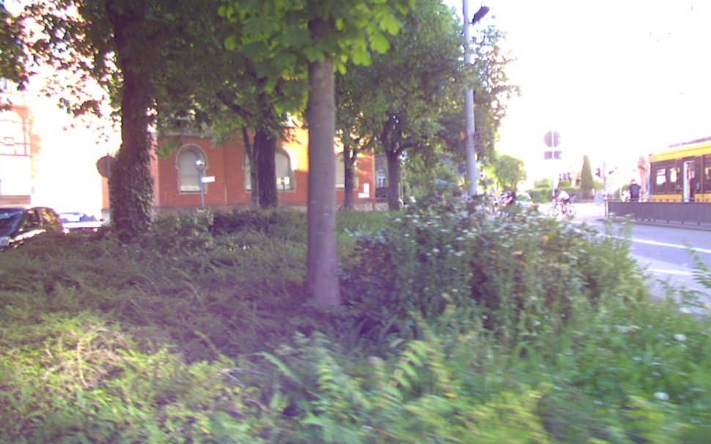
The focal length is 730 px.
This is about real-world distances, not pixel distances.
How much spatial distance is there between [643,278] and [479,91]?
328 inches

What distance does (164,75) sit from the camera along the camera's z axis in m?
13.2

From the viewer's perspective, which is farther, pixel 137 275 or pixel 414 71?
pixel 414 71

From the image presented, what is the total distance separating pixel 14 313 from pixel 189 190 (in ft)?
125

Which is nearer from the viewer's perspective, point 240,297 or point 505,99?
point 240,297

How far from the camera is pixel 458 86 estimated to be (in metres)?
13.7

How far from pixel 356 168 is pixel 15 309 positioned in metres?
44.2

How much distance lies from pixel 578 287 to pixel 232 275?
126 inches

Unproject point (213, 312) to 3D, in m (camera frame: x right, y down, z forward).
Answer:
(-1.23, 0.77, 6.51)

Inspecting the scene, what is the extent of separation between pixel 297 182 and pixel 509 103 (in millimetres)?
18688

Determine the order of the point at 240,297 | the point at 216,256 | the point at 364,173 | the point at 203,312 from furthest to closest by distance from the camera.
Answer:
the point at 364,173 → the point at 216,256 → the point at 240,297 → the point at 203,312

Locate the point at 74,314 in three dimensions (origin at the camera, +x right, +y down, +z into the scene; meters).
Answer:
(-2.24, 0.72, 6.04)

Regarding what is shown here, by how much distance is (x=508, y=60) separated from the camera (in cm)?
3148

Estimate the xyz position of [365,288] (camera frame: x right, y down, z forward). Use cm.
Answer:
(9, 53, 605)

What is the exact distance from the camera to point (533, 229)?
18.6 ft

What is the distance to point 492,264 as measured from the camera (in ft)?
20.0

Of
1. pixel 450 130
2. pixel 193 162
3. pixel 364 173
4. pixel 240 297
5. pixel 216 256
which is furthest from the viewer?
pixel 364 173

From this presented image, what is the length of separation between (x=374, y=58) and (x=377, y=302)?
1999 millimetres

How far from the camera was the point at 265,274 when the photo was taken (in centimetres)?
728

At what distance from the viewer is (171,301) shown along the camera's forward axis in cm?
630

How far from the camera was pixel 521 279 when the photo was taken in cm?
592

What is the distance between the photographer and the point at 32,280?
6925mm

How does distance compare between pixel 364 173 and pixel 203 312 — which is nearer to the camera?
pixel 203 312
